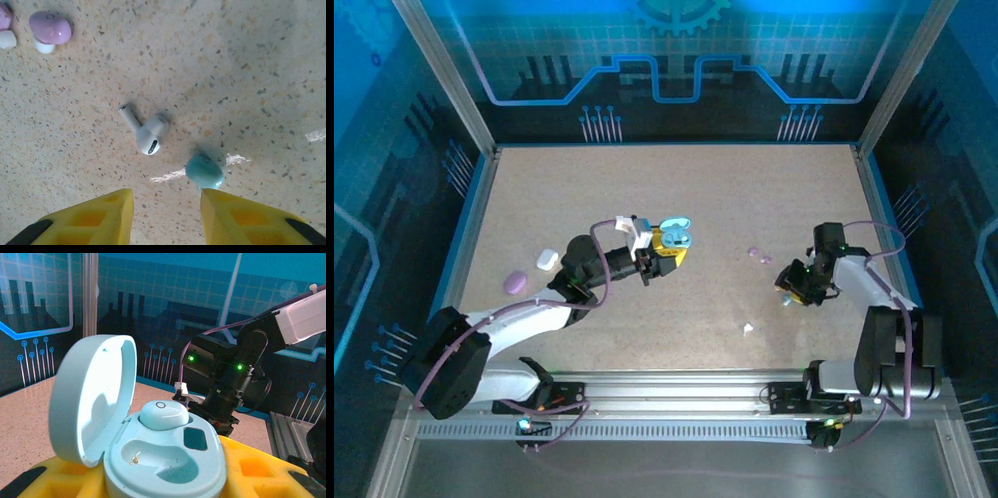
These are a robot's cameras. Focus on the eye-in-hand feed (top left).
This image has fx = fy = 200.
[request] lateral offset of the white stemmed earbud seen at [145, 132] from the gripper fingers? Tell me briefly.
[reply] Probably 1.2 centimetres left.
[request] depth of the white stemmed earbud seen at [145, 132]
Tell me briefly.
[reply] Roughly 11.5 centimetres.
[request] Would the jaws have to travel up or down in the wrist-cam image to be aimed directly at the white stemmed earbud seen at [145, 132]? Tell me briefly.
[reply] Head up to aim at the white stemmed earbud seen at [145, 132].
